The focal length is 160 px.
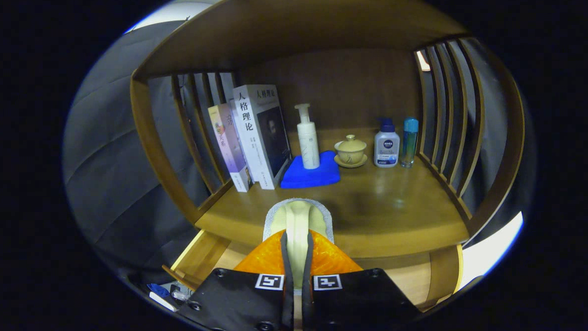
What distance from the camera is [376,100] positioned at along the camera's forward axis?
364mm

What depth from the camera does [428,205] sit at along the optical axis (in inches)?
8.37

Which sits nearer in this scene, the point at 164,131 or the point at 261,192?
the point at 261,192

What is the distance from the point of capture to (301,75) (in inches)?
15.23

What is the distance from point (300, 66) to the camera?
37.3cm

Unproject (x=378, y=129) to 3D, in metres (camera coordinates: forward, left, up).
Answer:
(0.402, -0.235, 0.118)

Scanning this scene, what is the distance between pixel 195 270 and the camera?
22.2 centimetres

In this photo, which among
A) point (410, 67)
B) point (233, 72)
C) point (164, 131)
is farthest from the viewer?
point (164, 131)

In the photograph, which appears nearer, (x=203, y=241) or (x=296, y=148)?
(x=203, y=241)

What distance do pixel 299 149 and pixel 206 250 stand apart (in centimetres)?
41.1

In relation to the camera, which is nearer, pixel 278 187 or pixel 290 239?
pixel 290 239

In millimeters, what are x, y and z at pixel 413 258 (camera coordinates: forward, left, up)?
(215, -250, -227)

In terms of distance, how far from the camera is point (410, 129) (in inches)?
11.55

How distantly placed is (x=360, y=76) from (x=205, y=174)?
480 mm

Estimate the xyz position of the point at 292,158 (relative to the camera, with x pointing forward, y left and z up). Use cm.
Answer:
(50.1, 0.5, 2.5)

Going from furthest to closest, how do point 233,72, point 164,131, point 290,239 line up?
1. point 164,131
2. point 233,72
3. point 290,239

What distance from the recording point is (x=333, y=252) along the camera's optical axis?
3.71 inches

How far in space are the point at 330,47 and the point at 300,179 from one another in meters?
0.40

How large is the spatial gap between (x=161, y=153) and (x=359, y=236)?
36.8cm

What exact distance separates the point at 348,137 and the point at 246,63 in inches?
14.76

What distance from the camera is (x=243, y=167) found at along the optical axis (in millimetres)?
373

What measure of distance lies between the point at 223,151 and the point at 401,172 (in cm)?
41.7

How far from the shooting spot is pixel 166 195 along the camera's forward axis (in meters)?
0.64
